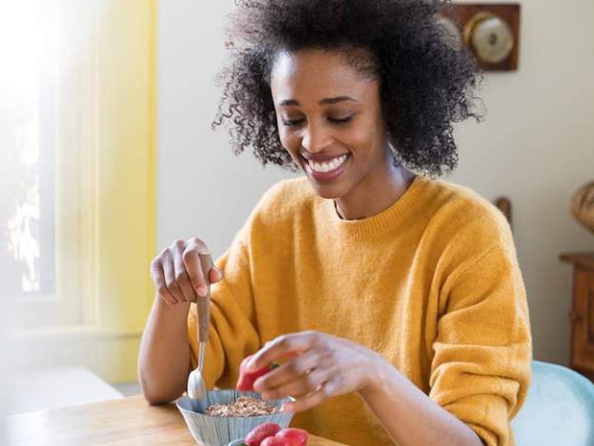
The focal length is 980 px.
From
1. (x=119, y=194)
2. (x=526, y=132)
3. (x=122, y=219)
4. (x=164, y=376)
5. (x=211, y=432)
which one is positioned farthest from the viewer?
(x=526, y=132)

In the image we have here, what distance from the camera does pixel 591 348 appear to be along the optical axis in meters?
2.82

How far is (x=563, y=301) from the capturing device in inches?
120

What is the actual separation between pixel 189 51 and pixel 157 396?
1.14m

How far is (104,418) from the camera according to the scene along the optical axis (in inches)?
50.6

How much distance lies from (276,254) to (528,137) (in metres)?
1.53

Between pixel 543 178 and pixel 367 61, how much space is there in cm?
171

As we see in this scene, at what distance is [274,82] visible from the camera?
140 centimetres

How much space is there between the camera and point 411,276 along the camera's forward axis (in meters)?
1.38

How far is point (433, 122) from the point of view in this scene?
1417 mm

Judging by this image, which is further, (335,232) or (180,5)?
(180,5)

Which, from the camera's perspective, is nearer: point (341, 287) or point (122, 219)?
point (122, 219)

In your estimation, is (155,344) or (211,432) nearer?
(211,432)

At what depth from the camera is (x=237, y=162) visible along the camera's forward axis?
7.97ft

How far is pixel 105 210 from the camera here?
0.72 feet

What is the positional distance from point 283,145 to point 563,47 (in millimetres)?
1755

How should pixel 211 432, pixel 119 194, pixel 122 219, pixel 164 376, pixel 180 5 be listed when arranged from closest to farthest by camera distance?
pixel 119 194 < pixel 122 219 < pixel 211 432 < pixel 164 376 < pixel 180 5

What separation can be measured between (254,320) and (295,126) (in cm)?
36

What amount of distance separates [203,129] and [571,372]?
4.01ft

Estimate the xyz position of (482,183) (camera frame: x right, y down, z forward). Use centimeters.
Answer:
(54, -12, 285)

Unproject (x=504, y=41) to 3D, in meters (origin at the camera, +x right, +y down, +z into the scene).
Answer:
(0.59, -0.51, 2.79)

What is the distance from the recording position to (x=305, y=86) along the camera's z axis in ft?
4.36

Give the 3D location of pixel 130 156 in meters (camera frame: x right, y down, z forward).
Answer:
(-0.05, -0.02, 0.30)
